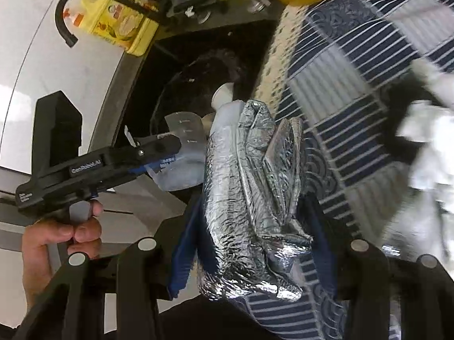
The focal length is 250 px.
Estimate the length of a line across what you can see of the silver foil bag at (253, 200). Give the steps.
Physical size ≈ 3.9 cm
Edge pixels: (204, 197), (297, 203)
Size in the image = √((297 - 204)² + (203 - 197)²) = 93 px
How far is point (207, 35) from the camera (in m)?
0.458
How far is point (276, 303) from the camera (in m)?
0.221
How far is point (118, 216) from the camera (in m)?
0.706
